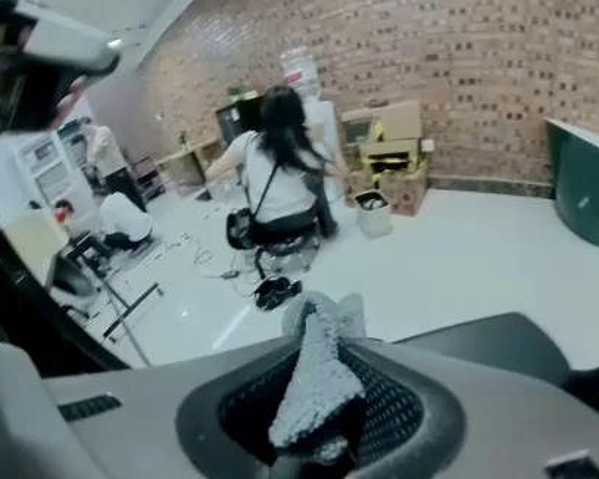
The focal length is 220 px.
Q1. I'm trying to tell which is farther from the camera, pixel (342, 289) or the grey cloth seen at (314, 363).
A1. pixel (342, 289)

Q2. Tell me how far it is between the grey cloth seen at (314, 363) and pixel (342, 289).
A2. 1.1 m

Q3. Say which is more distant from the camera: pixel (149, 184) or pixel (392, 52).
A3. pixel (149, 184)

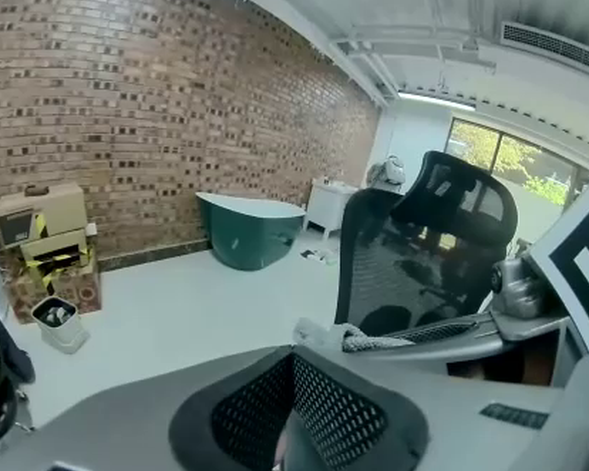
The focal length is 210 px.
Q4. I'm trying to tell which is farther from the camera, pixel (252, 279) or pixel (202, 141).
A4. pixel (252, 279)

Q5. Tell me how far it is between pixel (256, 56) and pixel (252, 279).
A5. 2.1 m

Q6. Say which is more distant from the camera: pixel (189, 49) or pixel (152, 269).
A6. pixel (152, 269)

